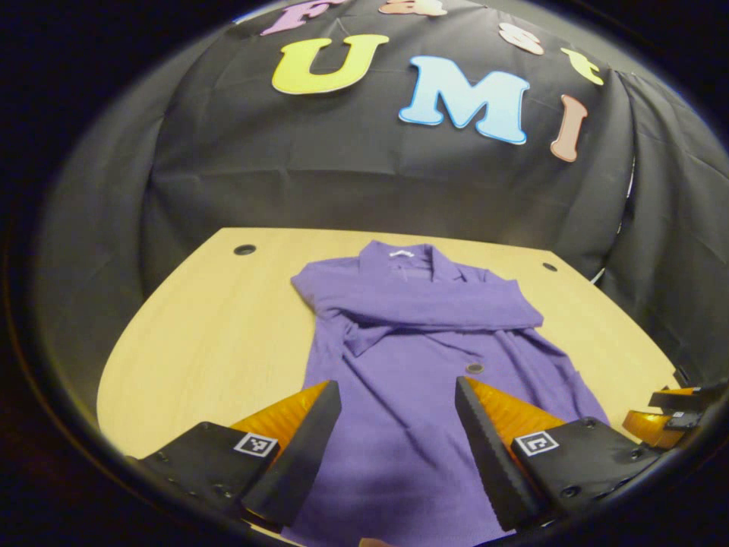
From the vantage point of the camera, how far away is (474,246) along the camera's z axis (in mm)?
721

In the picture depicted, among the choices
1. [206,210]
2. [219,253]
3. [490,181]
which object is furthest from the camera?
[206,210]

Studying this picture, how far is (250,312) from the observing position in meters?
0.370

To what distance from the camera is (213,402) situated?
20.9 cm

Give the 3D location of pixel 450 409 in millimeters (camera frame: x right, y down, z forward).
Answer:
(92, 176, 222)

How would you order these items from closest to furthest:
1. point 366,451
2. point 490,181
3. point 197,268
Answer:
point 366,451, point 197,268, point 490,181

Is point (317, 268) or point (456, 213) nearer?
point (317, 268)

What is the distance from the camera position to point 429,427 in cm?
20.0

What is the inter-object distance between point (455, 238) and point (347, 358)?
0.636 metres

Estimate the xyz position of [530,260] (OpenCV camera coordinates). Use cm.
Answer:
(54.2, -5.4, 66.4)

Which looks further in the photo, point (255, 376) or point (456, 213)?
point (456, 213)

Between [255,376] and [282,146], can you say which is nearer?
[255,376]

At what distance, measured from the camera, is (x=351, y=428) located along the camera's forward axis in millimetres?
207

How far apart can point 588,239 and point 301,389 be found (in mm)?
1192

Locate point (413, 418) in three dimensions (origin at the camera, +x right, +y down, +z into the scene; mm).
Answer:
(46, 176, 212)

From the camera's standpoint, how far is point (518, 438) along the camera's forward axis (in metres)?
0.056

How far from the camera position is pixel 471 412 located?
0.311 feet

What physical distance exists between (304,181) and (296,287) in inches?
16.96

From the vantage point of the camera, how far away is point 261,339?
320 millimetres

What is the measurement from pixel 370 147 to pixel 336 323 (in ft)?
1.873

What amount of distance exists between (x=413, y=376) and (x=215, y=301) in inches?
14.29

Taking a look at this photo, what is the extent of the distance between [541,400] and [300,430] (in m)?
0.288

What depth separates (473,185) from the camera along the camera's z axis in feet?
2.162
